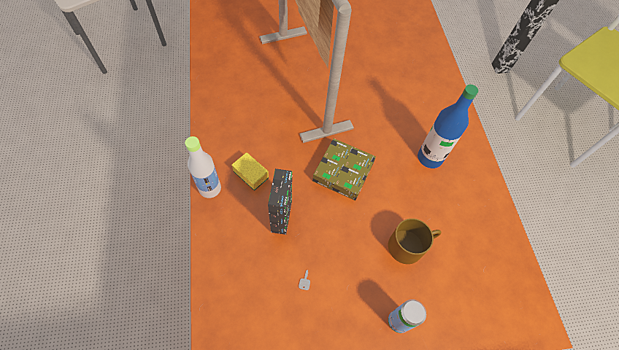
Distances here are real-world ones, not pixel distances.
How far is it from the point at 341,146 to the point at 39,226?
1.584 meters

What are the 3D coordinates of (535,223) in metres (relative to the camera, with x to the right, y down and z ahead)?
(1.125, 0.242, 2.009)

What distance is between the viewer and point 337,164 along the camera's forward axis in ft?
3.620

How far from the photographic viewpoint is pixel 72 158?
2062mm

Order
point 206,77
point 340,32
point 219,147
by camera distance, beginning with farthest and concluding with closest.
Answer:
point 206,77
point 219,147
point 340,32

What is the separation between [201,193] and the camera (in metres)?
1.075

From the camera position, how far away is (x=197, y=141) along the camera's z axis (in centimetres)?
89.6

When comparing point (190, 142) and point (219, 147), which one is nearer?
point (190, 142)

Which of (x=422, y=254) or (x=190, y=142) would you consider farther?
(x=422, y=254)

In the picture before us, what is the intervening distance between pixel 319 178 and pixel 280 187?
0.202 m

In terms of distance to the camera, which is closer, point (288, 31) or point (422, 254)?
point (422, 254)

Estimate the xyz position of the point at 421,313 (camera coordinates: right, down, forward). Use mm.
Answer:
(233, 289, 838)

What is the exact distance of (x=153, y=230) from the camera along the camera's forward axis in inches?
74.94

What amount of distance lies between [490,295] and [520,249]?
16.0cm

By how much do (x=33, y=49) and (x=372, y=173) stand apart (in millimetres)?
2324

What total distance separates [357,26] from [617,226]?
1.691 meters

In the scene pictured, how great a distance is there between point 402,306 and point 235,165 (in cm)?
55.4

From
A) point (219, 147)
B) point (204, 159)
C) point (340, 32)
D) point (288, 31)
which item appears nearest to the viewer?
point (340, 32)

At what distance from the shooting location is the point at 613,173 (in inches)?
85.41

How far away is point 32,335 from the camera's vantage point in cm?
166.8

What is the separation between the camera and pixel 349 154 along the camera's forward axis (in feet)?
3.676

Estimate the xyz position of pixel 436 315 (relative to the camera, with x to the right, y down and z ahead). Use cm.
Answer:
(30.4, 33.7, 96.8)

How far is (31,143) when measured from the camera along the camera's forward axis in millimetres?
2092
